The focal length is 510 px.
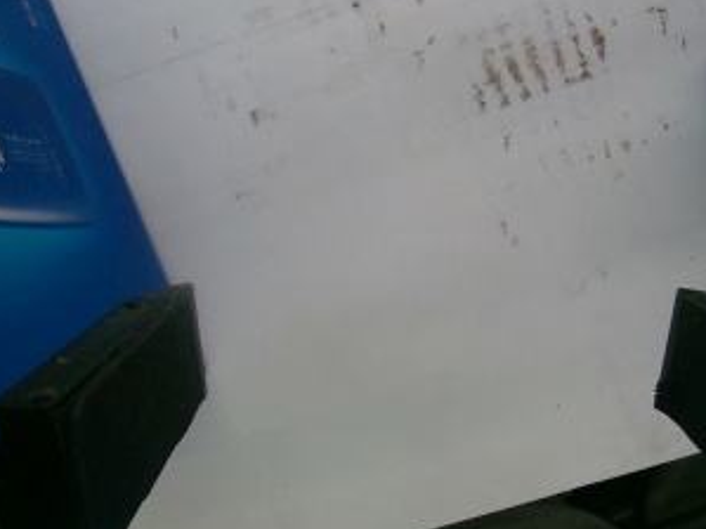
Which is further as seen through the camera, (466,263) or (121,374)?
(466,263)

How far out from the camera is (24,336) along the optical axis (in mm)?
175

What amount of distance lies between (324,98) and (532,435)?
0.729 feet

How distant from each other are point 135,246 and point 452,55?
0.190 m

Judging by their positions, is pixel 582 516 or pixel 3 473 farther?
pixel 582 516

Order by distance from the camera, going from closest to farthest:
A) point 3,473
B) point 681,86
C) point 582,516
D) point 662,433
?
point 3,473, point 681,86, point 662,433, point 582,516

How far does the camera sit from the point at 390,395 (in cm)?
29.2

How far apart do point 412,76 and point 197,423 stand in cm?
22.8

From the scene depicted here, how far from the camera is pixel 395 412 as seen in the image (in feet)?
0.963

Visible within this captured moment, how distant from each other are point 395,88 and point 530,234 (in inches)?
4.17

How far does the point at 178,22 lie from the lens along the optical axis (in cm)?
26.9

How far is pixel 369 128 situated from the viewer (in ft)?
0.889

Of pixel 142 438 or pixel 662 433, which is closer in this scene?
pixel 142 438

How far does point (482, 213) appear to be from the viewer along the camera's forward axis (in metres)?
0.274

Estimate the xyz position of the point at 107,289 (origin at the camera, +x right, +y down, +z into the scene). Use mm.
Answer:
(-108, 11, 230)

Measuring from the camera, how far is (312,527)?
1.008 feet

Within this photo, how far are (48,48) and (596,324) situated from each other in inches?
12.32

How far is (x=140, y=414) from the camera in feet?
0.255

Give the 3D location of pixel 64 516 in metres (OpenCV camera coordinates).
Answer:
(-0.035, 0.031, 0.064)

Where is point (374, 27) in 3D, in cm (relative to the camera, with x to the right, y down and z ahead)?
(1.1, -12.1, 26.3)

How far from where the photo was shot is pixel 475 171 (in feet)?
0.889

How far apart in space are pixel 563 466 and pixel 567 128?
0.193m

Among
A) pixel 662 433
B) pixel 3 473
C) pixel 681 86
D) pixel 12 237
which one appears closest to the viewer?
pixel 3 473
